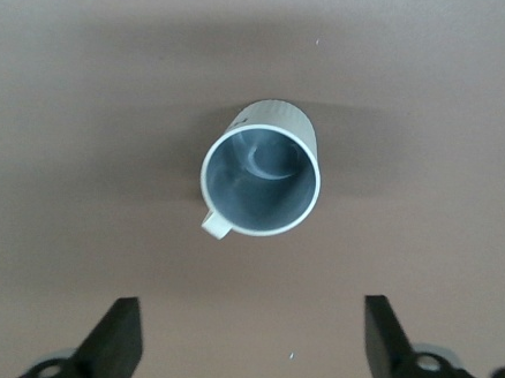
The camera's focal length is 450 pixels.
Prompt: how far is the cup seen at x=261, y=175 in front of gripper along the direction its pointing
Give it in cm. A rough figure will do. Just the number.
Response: 25

